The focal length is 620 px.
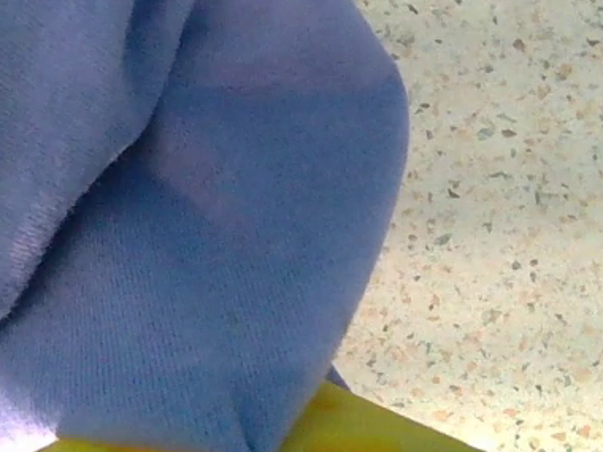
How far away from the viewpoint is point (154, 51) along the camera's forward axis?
8.9 centimetres

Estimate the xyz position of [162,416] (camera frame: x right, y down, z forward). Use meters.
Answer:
(-0.016, 0.022, 0.072)

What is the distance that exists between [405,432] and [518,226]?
111mm

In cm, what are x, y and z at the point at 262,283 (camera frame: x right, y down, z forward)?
(-0.5, 0.8, 8.5)

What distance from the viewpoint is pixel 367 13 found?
170mm

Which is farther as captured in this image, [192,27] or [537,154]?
[537,154]

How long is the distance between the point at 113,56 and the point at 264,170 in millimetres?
27

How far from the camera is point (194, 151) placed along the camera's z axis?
92mm

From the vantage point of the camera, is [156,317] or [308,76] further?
[308,76]

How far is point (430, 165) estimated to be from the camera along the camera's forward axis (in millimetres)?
172

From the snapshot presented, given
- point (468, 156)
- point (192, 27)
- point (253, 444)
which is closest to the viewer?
point (253, 444)

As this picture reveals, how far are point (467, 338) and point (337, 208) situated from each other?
9.6 cm

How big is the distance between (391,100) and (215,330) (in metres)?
0.05

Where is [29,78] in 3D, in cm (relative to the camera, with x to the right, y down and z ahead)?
(-3.5, -1.9, 7.6)

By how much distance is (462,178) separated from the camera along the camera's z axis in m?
0.17

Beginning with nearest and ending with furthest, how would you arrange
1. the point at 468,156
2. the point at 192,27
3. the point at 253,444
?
the point at 253,444 < the point at 192,27 < the point at 468,156

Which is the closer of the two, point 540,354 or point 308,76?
point 308,76

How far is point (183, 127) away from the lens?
9.3 centimetres

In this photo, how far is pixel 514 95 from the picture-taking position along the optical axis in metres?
0.17

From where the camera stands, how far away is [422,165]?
172 mm

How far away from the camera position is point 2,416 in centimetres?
7.6

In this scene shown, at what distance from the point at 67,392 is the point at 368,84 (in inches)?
2.58
